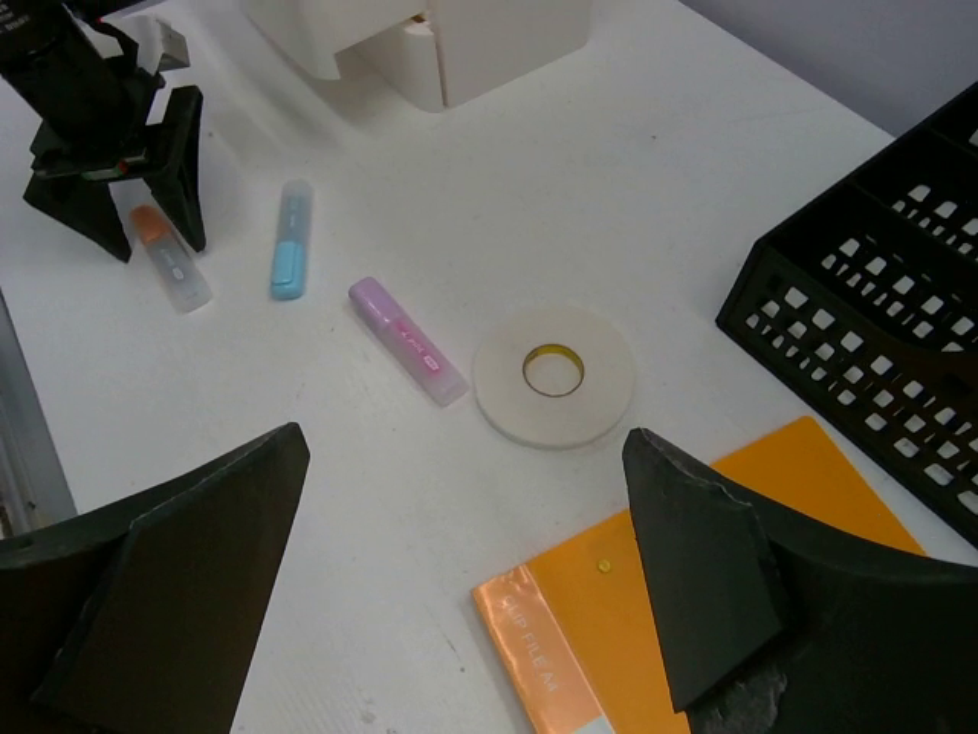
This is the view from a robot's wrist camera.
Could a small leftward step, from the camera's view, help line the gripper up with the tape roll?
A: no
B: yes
A: no
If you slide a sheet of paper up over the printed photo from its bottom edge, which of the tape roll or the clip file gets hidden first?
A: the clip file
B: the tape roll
A: the clip file
